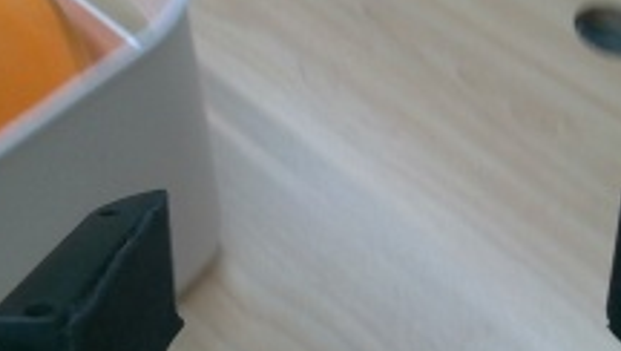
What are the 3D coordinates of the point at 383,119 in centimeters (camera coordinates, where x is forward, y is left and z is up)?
(34.6, -4.1, 3.1)

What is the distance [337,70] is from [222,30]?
77 millimetres

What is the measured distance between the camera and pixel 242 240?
11.94 inches

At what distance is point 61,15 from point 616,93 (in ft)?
0.976

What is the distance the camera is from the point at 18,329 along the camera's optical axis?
0.064 m

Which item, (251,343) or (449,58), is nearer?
(251,343)

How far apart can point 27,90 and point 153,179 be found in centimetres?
5.2

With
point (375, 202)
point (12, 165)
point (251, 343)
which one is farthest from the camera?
point (375, 202)

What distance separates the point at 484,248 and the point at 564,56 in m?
0.150

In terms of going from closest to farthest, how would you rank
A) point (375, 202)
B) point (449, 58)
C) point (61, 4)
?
point (61, 4) → point (375, 202) → point (449, 58)

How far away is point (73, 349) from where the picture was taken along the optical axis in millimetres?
64

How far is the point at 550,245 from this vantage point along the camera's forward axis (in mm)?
302

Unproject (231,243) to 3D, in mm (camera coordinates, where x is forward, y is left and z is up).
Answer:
(303, 38, -33)

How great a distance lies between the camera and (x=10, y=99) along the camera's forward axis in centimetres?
20.4

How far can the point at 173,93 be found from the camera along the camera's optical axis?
186mm

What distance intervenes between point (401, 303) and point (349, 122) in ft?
0.356

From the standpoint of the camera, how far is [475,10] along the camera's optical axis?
0.398 m

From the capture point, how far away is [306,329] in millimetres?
278

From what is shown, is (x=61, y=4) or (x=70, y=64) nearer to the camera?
(x=70, y=64)

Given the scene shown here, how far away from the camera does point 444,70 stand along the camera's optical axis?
0.368m

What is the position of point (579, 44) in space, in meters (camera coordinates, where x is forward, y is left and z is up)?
(0.381, -0.167, 0.081)

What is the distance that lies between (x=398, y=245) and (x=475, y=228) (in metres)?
0.041
